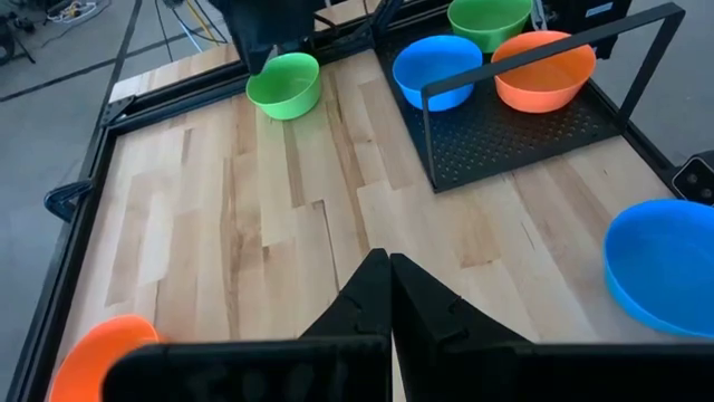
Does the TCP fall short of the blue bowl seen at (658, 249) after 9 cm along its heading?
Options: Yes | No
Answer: Yes
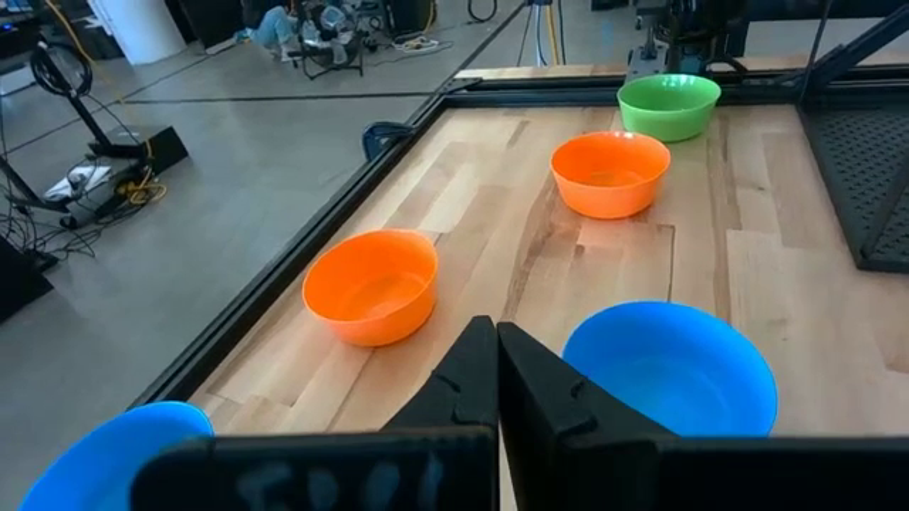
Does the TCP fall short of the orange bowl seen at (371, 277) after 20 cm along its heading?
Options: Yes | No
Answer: Yes
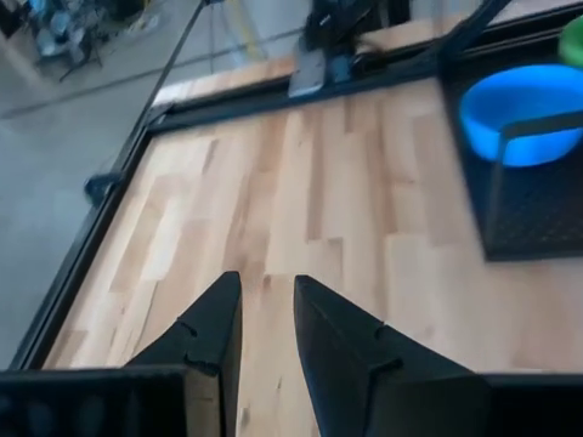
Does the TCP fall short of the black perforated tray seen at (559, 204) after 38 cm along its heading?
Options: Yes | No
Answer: No
